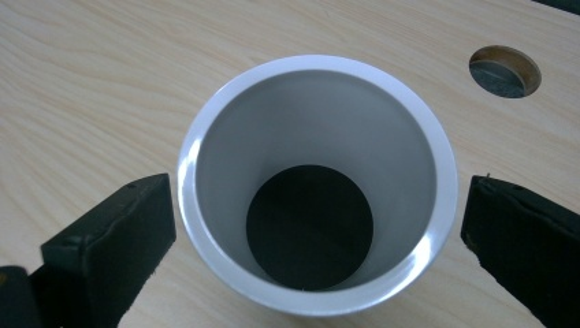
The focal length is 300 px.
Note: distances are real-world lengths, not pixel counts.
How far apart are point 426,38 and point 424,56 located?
0.019 meters

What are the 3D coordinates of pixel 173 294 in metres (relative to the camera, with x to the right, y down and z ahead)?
(-0.066, 0.074, 0.169)

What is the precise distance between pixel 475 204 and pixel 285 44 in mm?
201

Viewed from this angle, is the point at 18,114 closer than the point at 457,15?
Yes

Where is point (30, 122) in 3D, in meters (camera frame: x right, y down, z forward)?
(-0.192, -0.032, 0.220)

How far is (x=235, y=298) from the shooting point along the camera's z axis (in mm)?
167

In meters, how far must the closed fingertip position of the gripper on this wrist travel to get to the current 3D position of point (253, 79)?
0.045

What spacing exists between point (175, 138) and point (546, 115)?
25.9 centimetres

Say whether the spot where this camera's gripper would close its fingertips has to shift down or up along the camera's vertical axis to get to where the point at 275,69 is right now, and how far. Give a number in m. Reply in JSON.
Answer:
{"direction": "up", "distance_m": 0.044}

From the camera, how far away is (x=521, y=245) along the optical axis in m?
0.068

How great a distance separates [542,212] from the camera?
0.063 metres

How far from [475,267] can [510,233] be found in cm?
11.8

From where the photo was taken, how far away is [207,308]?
16.5 cm

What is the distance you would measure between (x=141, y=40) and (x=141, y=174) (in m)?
0.125

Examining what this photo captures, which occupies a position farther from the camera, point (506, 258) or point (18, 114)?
point (18, 114)

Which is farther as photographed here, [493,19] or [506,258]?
[493,19]

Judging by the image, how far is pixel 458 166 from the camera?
0.628 ft

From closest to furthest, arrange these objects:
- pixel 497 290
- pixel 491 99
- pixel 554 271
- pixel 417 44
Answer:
pixel 554 271
pixel 497 290
pixel 491 99
pixel 417 44

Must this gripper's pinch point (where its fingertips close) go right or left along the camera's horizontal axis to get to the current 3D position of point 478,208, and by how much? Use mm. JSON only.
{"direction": "right", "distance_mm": 42}

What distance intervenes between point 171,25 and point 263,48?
0.282 ft

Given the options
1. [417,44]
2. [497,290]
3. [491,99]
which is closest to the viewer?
[497,290]

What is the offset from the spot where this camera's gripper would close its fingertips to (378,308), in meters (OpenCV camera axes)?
(0.040, 0.070, 0.048)

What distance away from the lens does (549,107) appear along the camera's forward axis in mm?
207

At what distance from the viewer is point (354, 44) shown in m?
0.237

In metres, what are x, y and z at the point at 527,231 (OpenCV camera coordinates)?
(0.054, 0.015, 0.066)

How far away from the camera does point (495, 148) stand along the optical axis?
19.6 cm

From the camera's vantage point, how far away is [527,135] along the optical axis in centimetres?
19.9
